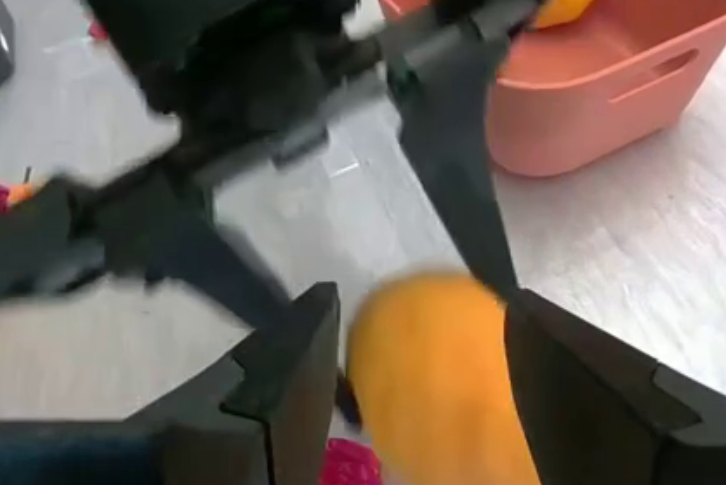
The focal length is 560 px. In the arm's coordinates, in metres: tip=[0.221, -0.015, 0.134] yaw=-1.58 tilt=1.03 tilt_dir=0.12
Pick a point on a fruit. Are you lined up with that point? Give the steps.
Fruit: pixel (443, 381)
Where the gripper would land if it went straight down: (452, 376)
Offset right in the picture ≈ -0.003 m
Offset up in the picture ≈ -0.001 m
Picture right, in the arm's axes = (cos(yaw), sin(yaw)) = (cos(-1.58), sin(-1.58)) = (-0.009, -1.000)
Picture up, in the arm's axes = (-sin(yaw), cos(yaw)) = (1.000, -0.009)
Move = offset right · picture right + offset up · picture up = -0.003 · (-0.009, -1.000) + (-0.001) · (1.000, -0.009) = (-0.001, 0.003) m
Target = tip + move = (0.221, -0.015) + (-0.001, 0.003) = (0.220, -0.012) m
Distance to move = √((-0.001)² + 0.003²) = 0.003 m
Lined up (within 0.02 m)? 0.003 < 0.02, so yes
